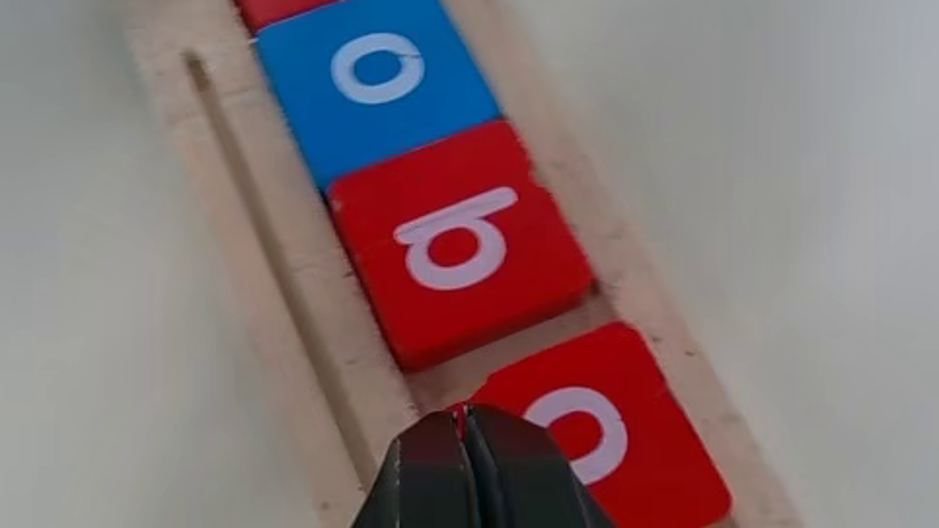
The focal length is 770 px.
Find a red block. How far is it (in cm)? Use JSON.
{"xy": [466, 256], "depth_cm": 11.4}
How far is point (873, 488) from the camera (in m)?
0.120
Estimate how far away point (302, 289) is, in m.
0.119
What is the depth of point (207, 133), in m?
0.130
